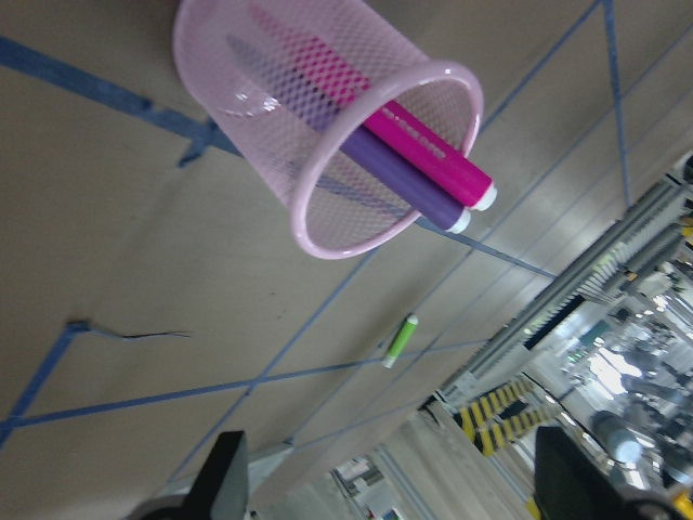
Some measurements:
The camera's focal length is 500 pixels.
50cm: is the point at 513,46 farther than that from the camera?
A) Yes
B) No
B) No

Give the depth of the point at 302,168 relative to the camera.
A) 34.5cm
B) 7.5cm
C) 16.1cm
C) 16.1cm

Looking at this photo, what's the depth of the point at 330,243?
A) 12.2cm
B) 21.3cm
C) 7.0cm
B) 21.3cm

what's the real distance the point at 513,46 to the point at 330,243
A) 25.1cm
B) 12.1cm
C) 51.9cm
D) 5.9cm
A) 25.1cm

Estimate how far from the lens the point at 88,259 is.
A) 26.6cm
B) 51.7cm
A) 26.6cm

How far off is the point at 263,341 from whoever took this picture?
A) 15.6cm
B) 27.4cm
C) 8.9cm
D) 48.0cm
D) 48.0cm

